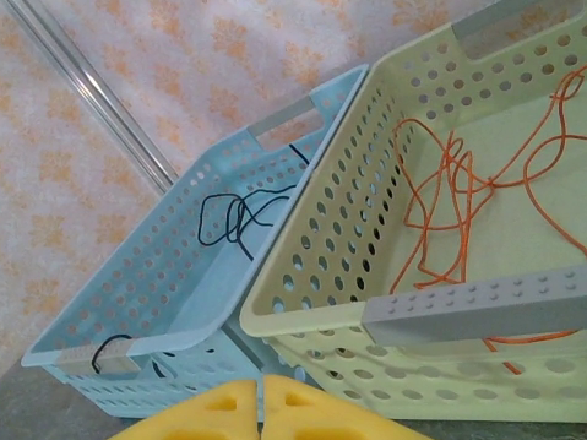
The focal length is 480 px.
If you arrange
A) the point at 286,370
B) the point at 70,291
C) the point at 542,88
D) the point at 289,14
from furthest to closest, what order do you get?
the point at 70,291
the point at 289,14
the point at 542,88
the point at 286,370

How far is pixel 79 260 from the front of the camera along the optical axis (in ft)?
2.242

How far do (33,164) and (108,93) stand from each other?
0.154 meters

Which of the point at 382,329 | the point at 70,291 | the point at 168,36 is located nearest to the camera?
the point at 382,329

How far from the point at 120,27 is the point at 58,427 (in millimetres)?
478

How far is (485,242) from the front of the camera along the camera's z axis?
0.278 meters

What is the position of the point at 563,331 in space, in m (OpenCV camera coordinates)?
(0.073, 0.030, 0.135)

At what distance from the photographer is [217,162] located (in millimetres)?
511

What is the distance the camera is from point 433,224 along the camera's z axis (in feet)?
1.041

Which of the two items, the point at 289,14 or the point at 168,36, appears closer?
the point at 289,14

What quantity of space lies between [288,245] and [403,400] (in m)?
0.088

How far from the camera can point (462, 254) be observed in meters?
0.276

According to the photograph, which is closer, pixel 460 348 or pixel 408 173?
pixel 460 348

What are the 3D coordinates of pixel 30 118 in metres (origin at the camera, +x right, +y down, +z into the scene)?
(-0.375, -0.145, 0.653)

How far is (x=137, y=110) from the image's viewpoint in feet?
2.345

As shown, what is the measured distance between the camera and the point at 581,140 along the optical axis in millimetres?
301

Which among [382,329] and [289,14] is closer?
[382,329]

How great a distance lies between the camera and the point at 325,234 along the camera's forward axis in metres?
0.268

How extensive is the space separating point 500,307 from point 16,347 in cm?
65.9

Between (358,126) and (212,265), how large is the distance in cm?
20.9

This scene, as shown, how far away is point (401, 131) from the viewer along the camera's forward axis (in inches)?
15.34

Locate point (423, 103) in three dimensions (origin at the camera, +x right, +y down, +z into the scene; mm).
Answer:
(107, -96, 404)

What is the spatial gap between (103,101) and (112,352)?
56.2 cm
